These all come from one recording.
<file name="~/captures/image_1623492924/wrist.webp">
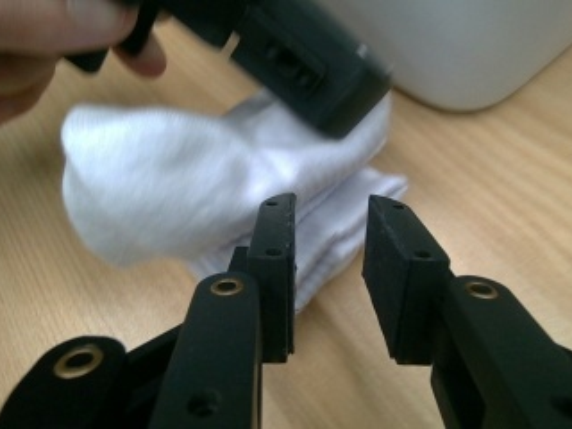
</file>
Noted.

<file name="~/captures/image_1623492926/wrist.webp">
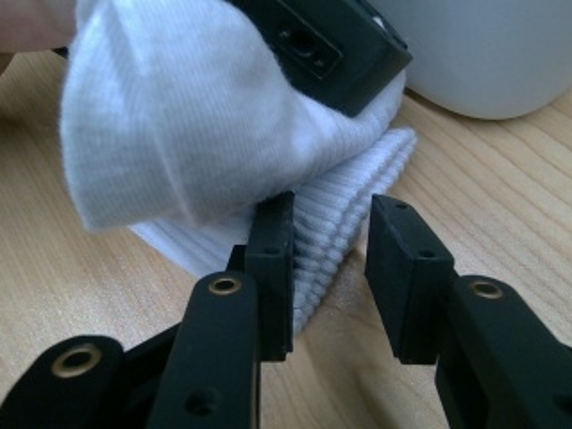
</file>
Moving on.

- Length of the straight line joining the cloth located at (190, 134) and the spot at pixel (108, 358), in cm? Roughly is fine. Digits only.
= 4
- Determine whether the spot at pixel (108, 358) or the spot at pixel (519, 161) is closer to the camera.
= spot at pixel (108, 358)
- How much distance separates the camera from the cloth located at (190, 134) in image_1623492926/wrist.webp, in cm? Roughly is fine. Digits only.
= 8
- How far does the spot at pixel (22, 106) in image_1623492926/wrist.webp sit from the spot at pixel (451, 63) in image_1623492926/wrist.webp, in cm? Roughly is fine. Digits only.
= 16
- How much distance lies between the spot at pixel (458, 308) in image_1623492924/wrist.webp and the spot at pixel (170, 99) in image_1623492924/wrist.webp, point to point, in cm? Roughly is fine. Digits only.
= 17
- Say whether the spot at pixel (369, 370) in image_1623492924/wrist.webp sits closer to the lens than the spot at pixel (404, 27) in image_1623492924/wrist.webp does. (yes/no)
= Yes
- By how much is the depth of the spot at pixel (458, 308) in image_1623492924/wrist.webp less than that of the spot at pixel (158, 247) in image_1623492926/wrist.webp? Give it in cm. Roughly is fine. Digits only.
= 5
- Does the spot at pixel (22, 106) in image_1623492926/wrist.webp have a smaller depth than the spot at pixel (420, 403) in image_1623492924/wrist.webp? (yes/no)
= No
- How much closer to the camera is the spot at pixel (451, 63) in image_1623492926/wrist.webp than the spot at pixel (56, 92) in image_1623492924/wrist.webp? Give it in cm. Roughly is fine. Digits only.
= 9
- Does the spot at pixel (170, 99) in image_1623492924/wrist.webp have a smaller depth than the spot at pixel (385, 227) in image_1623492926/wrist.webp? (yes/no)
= No
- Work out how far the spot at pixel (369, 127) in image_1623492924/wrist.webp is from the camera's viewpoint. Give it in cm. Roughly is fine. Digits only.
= 12
